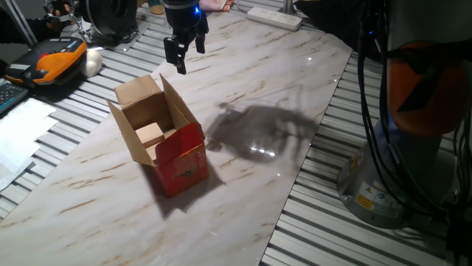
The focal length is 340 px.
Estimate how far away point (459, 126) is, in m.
0.489
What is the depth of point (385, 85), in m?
0.527
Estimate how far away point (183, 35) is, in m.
0.745
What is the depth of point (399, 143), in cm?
55.5
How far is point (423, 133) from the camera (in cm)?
50.5
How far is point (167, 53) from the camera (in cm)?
74.5
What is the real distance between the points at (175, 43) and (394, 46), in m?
0.432
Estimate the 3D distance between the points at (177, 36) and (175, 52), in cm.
3.5
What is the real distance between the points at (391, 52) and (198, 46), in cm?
48.9
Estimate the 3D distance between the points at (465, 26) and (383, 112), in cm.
16.3
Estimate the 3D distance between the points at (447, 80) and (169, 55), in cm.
53.4
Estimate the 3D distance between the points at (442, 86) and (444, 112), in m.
0.038
